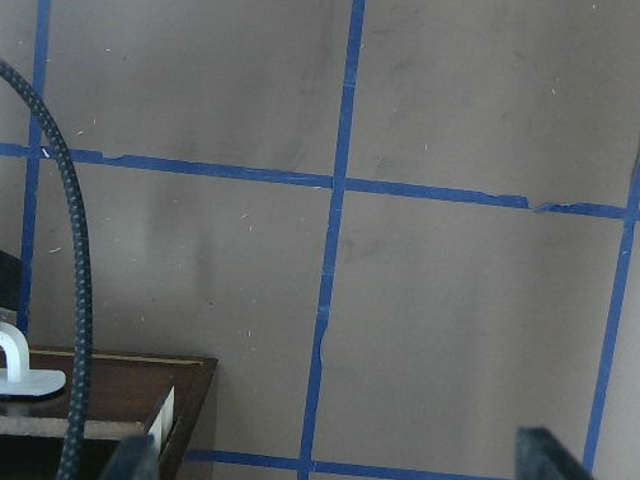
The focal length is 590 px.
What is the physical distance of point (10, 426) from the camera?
0.28 metres

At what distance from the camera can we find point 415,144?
47.2 centimetres

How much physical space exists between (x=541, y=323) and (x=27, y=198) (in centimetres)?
42.9

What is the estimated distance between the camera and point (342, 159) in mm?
470

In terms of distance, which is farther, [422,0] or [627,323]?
[627,323]

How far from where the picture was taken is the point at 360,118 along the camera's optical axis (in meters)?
0.47

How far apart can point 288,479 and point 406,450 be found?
102mm

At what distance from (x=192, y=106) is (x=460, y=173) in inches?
8.62

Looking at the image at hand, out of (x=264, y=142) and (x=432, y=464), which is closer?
(x=264, y=142)

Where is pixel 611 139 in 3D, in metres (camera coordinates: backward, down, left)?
(-0.480, -0.080, -0.231)

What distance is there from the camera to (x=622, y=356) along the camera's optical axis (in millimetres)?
503

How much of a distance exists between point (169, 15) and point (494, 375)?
0.39 metres

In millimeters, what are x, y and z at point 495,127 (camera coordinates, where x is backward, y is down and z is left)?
(-473, -89, -139)

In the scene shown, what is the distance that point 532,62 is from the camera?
0.47m

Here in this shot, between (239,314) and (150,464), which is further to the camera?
(239,314)

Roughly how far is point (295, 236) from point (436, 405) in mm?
184

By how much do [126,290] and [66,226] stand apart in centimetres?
7.0

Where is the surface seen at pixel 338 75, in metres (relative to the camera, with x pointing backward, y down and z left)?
(-0.461, -0.129, -0.014)

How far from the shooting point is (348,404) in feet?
1.62

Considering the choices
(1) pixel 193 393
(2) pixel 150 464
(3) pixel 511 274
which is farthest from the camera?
(3) pixel 511 274

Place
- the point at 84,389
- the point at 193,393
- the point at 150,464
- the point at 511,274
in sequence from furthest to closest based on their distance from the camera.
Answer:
the point at 511,274
the point at 193,393
the point at 84,389
the point at 150,464

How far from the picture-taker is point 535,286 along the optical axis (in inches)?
19.35

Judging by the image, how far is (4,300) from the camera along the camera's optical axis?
1.006ft
